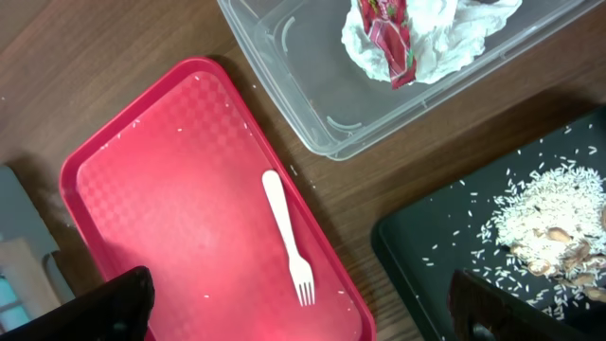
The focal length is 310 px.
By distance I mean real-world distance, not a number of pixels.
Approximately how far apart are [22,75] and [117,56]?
0.175 m

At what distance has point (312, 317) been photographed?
0.361 meters

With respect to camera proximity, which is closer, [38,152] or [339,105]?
[339,105]

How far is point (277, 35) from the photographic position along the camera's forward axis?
35.9cm

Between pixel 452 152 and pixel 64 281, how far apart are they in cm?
55.0

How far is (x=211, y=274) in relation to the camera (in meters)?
0.391

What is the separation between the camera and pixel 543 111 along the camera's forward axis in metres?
0.302

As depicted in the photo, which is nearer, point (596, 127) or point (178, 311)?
point (596, 127)

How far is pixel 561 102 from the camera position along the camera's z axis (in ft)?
0.979

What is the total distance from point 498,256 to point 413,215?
9.3 centimetres

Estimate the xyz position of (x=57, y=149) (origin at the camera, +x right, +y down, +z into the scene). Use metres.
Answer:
(-0.358, -0.030, 0.449)

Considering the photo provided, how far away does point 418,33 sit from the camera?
0.285 m

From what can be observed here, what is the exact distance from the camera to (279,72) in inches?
13.76

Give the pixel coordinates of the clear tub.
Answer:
(312, 104)

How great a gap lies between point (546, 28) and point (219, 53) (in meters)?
0.353

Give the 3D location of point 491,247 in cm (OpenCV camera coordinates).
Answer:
(19.8, 8.1, 31.5)

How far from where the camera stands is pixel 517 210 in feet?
1.010

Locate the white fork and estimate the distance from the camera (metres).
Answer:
[288,231], 0.356 metres

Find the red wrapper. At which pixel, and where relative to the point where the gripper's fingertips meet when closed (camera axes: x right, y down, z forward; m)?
[385,28], offset (0.082, -0.170, 0.199)
